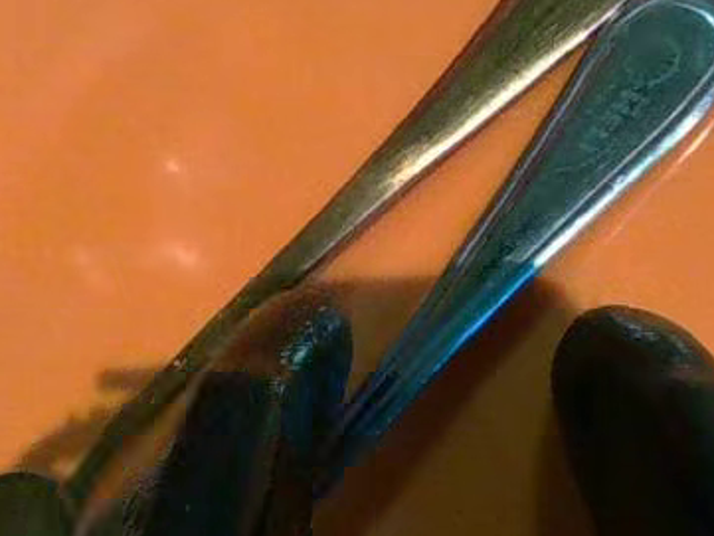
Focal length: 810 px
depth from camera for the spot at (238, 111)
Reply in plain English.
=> From the viewpoint of this photo, the spot at (238, 111) is 14.3 cm away.
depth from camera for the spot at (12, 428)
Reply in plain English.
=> From the viewpoint of this photo, the spot at (12, 428) is 14.0 cm away.
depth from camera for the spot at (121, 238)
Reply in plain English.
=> From the viewpoint of this photo, the spot at (121, 238) is 14.5 cm away.
